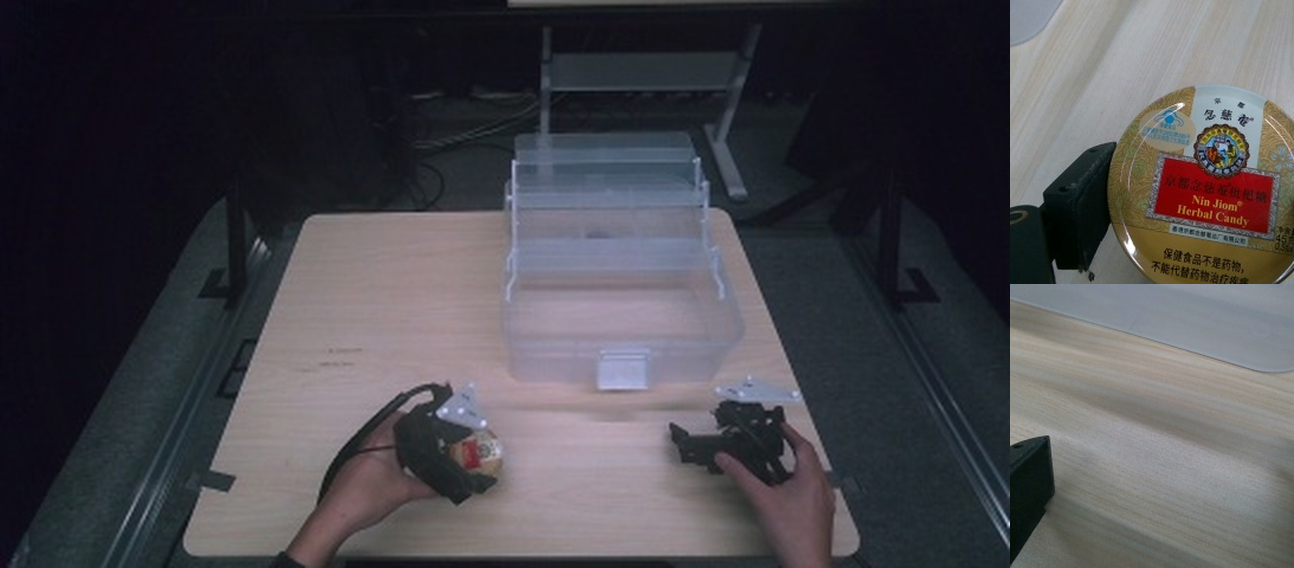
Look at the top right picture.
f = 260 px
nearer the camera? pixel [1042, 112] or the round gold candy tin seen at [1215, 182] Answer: the round gold candy tin seen at [1215, 182]
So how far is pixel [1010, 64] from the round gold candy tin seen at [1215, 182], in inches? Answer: about 6.0in
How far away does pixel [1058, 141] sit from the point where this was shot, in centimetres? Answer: about 15.5cm
